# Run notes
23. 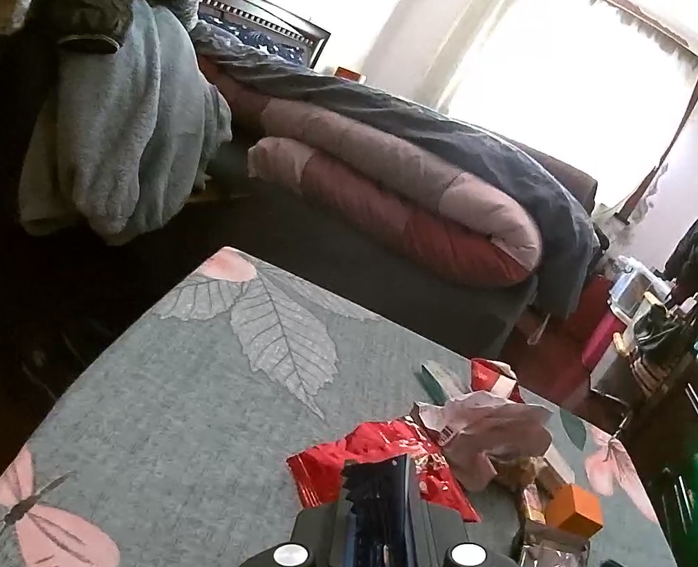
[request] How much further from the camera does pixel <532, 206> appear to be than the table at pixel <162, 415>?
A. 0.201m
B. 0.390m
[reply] B. 0.390m
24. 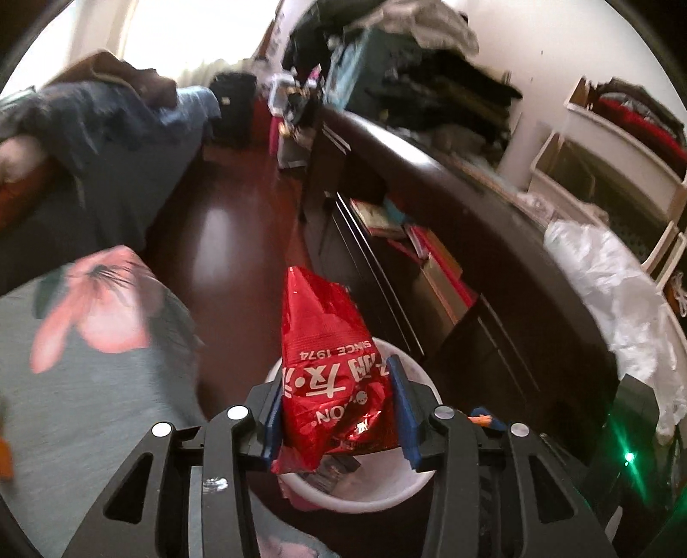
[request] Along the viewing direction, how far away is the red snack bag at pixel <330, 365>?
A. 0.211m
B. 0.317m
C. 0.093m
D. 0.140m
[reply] C. 0.093m
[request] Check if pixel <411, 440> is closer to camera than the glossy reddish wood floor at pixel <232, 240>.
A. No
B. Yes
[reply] B. Yes
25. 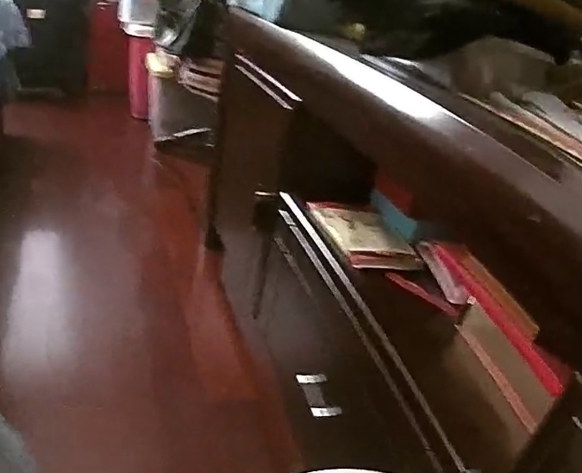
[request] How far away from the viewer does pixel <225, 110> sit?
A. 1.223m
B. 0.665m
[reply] A. 1.223m
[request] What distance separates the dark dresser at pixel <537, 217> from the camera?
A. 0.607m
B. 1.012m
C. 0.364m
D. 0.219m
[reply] C. 0.364m
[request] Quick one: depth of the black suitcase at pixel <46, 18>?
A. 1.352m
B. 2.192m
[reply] B. 2.192m
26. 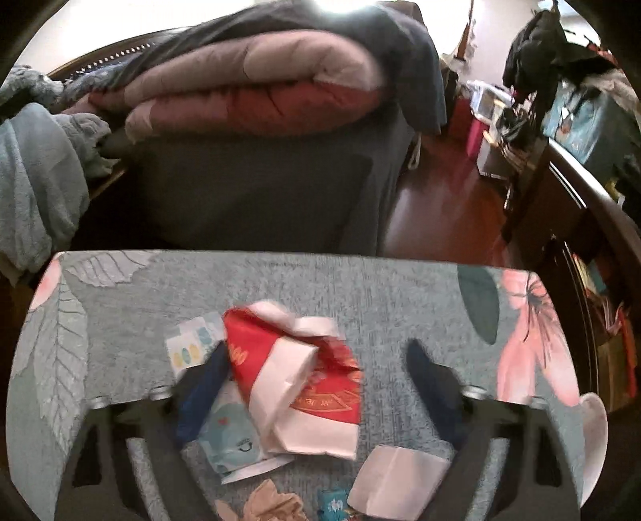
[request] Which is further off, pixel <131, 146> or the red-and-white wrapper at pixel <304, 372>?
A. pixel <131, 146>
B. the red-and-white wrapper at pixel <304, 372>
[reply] A. pixel <131, 146>
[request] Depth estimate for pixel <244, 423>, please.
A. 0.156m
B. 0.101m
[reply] B. 0.101m
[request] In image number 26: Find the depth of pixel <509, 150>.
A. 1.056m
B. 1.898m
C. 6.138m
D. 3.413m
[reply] A. 1.056m
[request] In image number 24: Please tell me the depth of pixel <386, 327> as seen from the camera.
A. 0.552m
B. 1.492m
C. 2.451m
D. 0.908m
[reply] A. 0.552m
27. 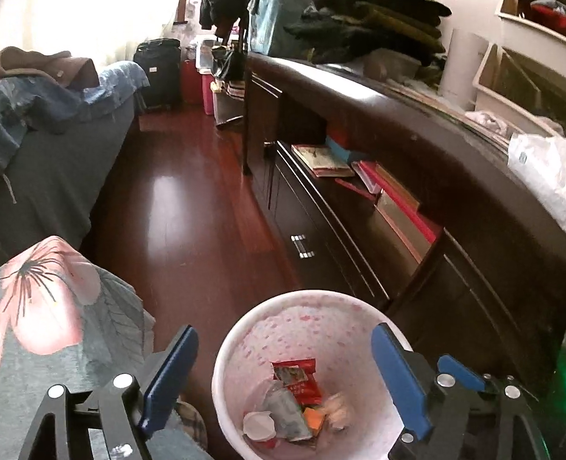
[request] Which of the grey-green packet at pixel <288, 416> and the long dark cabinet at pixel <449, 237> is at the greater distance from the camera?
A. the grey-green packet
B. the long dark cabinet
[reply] A. the grey-green packet
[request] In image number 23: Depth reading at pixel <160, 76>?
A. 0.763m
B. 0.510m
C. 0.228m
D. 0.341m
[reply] B. 0.510m
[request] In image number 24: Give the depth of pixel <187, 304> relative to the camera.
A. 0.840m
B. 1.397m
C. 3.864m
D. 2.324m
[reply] A. 0.840m
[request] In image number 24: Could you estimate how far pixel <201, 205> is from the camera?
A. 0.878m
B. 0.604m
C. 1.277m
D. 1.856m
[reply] C. 1.277m
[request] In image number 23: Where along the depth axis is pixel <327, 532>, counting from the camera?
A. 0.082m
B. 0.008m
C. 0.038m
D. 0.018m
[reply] A. 0.082m
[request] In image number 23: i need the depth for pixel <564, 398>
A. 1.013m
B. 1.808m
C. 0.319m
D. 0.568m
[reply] B. 1.808m
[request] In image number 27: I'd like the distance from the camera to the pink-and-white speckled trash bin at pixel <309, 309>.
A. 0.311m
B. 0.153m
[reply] A. 0.311m
